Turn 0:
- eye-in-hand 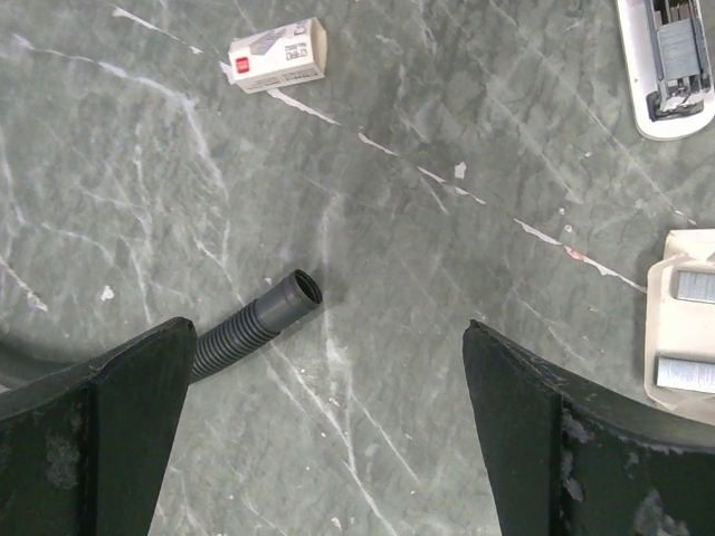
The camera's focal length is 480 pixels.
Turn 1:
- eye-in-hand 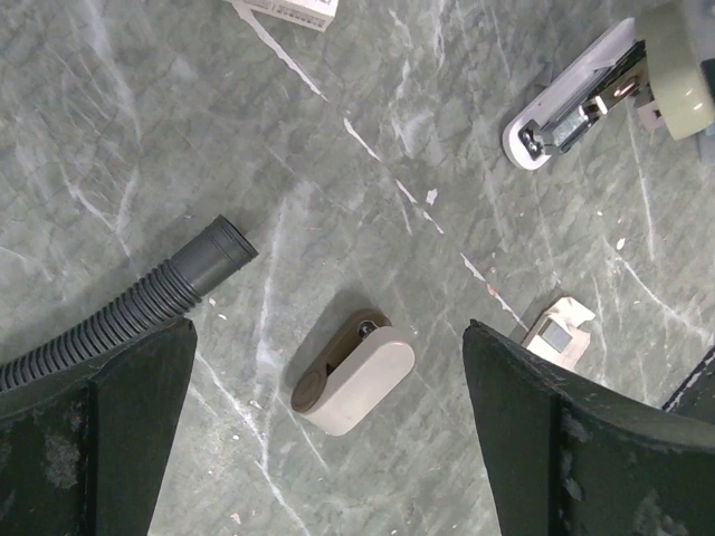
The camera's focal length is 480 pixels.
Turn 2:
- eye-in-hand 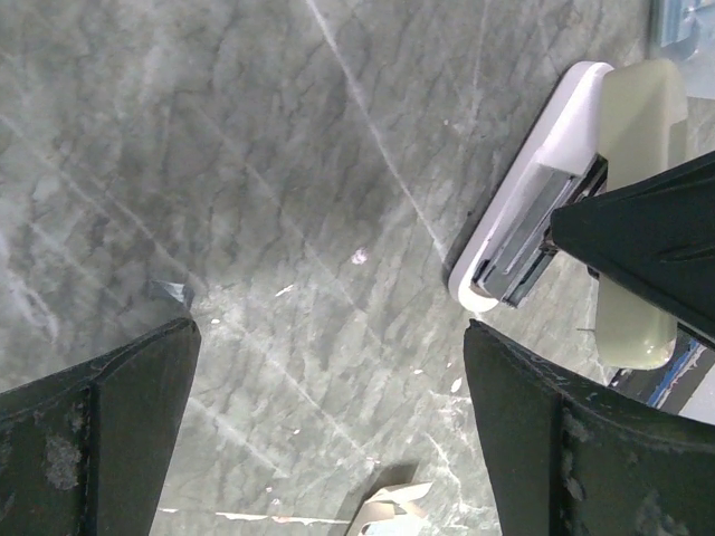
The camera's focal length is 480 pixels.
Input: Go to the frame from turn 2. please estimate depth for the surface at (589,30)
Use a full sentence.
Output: The camera sees the surface at (589,30) at a depth of 185 millimeters.
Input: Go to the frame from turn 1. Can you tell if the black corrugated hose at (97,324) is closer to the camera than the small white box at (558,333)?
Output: Yes
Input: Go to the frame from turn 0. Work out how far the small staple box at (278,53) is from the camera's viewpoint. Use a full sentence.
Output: The camera is separated from the small staple box at (278,53) by 273 millimeters.
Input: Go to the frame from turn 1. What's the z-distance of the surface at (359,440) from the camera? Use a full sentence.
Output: Seen from the camera, the surface at (359,440) lies at a depth of 279 millimeters.
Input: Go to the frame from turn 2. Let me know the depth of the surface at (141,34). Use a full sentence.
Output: The surface at (141,34) lies at roughly 115 millimeters from the camera.
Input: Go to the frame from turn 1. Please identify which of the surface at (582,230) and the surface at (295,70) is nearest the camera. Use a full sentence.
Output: In the comparison between the surface at (582,230) and the surface at (295,70), the closer to the camera is the surface at (295,70).
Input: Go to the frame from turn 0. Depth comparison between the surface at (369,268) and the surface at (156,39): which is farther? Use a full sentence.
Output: Between the surface at (369,268) and the surface at (156,39), the one lying at greater depth is the surface at (156,39).
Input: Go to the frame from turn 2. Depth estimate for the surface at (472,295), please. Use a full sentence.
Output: The depth of the surface at (472,295) is 201 millimeters.
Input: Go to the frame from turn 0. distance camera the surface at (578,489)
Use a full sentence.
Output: From where the picture was taken, the surface at (578,489) is about 76 millimeters away.
